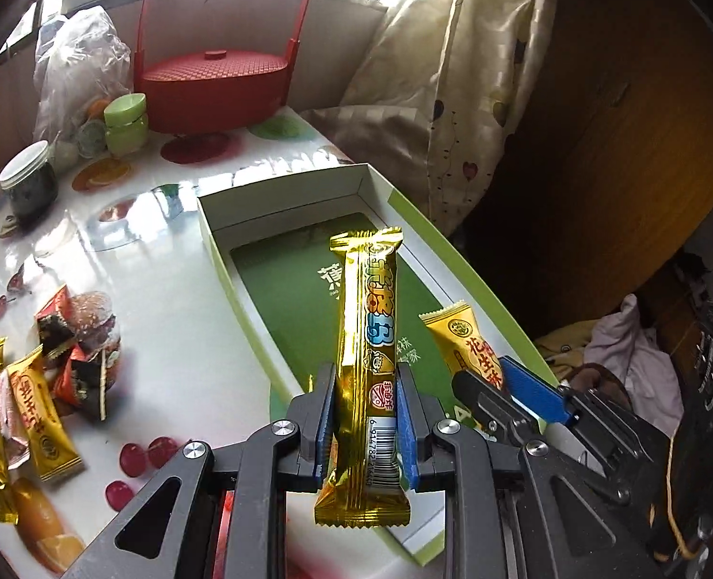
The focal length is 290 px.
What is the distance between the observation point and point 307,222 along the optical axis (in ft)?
0.75

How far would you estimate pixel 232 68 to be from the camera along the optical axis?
0.845 ft

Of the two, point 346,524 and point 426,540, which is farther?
point 426,540

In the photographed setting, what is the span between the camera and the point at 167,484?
50 millimetres

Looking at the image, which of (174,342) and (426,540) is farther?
(174,342)

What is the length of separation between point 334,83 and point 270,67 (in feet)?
1.04

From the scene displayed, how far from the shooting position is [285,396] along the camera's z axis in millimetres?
141

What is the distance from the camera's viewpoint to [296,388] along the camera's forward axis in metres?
0.15

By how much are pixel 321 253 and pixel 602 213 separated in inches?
31.10

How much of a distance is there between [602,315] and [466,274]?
0.81 metres

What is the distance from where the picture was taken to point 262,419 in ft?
0.46

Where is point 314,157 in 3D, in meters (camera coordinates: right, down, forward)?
(-0.047, -0.148, 0.302)

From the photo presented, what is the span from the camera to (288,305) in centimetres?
18.2

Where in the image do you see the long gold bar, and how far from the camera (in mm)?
(366, 330), 110 mm

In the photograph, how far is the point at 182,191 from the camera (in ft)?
0.72

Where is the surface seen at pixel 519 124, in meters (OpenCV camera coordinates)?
(0.387, -0.398, 0.539)

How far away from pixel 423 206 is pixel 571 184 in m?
0.48

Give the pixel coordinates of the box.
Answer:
[211,235]

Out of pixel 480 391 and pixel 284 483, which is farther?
pixel 480 391
